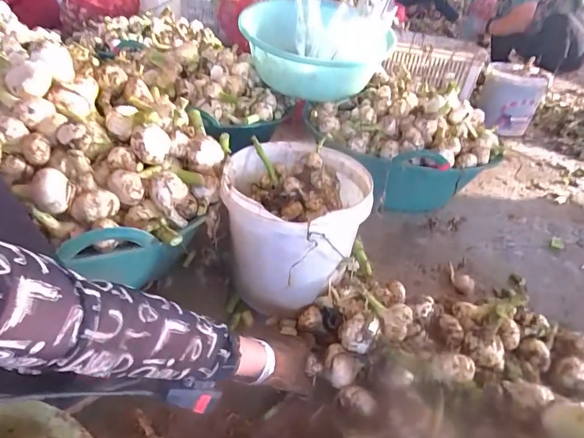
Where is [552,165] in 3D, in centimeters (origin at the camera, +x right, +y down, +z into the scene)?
(93.0, -18.9, 135.8)

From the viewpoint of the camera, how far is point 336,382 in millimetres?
553

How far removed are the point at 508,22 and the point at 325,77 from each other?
141.8 cm

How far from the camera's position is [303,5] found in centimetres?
90.4

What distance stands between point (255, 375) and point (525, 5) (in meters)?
2.00

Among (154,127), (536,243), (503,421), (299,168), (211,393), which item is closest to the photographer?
(211,393)

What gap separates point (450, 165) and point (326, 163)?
0.31m

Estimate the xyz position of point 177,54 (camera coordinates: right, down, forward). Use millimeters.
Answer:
(-307, -441, 1022)

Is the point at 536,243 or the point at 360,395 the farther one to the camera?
the point at 536,243

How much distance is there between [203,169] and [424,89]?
681mm

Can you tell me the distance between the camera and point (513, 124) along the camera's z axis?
4.918ft

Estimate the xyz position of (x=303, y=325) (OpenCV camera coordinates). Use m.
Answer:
(0.020, 0.178, 0.637)

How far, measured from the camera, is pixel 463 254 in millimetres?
907

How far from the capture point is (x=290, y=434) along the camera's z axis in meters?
0.52

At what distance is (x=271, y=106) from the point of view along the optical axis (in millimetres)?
986

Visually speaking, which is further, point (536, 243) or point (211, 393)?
point (536, 243)

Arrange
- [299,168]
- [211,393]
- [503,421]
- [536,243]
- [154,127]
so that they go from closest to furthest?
[211,393] < [503,421] < [154,127] < [299,168] < [536,243]

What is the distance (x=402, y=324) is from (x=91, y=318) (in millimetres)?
423

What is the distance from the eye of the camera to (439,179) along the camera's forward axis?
892mm

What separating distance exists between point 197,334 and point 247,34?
78.1cm

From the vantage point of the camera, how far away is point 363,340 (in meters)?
0.55

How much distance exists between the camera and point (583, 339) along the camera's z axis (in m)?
0.64

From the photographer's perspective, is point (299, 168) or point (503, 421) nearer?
point (503, 421)
